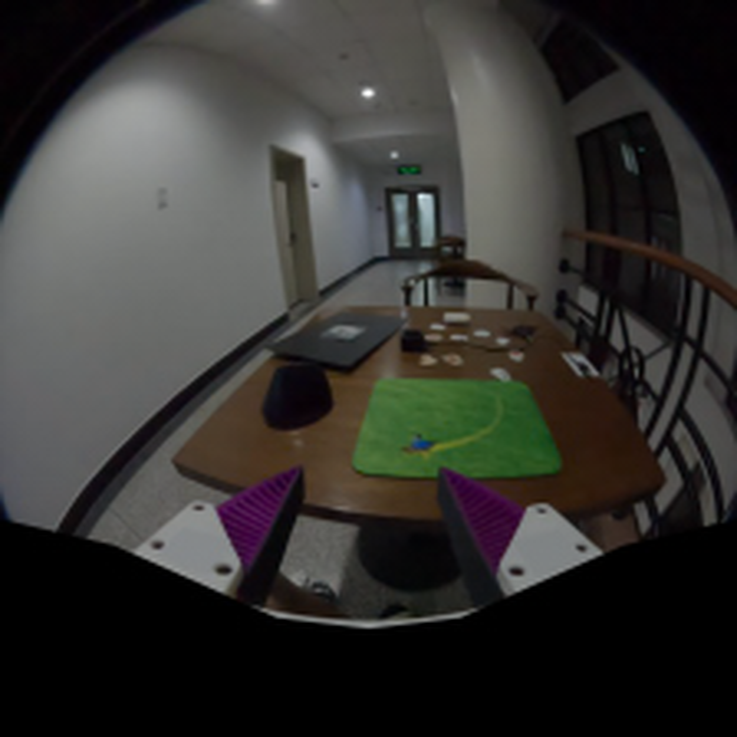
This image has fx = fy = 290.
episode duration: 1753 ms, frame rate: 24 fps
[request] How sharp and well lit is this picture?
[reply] It's fairly dim and a bit blurry, with a few ceiling lights along the corridor.
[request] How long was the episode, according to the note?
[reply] 1753 ms
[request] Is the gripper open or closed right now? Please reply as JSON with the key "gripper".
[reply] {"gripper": "open"}
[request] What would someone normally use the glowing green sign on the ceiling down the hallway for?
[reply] It looks like an exit sign, which is normally used to show people the way out.
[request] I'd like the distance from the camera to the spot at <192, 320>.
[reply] I'd estimate 181 centimeters.
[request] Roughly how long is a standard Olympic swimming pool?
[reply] A standard Olympic swimming pool is 50 metres long.
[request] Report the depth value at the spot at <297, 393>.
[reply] The camera is 40 centimeters from the spot at <297, 393>.
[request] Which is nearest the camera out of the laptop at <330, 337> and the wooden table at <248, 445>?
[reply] The wooden table, it seems.
